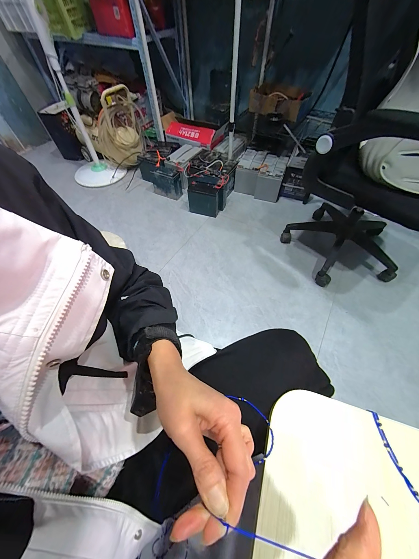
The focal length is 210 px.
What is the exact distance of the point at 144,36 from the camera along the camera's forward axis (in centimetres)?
113.5

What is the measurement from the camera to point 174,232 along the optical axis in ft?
4.074

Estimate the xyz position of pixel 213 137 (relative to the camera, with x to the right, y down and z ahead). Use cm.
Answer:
(2.9, -98.9, 143.4)

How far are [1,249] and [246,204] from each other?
132.6 centimetres

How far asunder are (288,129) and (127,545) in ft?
4.897

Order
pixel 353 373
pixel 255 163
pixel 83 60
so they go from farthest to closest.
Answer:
pixel 83 60
pixel 255 163
pixel 353 373

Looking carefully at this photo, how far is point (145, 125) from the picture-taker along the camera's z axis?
161.7 cm

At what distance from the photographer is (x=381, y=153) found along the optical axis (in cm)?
62.2

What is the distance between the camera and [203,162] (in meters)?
1.327

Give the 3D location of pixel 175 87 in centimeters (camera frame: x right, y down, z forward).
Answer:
(-25.5, -142.8, 152.9)

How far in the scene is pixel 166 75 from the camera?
1.490 m

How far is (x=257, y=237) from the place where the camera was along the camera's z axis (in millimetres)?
1190

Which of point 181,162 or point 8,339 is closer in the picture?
point 8,339

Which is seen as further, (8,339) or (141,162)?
(141,162)

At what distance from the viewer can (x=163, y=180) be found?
132.5cm

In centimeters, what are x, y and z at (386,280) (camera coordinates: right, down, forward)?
(84.5, 0.6, 98.0)

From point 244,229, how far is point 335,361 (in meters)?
0.802

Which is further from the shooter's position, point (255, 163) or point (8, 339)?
point (255, 163)

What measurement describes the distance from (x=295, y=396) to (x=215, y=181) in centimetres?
118.9

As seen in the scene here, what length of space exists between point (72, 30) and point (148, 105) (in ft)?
1.752

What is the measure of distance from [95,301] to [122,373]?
16.9 centimetres

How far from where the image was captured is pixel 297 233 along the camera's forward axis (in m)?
1.142

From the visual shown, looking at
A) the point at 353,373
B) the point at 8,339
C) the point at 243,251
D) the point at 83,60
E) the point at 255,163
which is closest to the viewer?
the point at 8,339
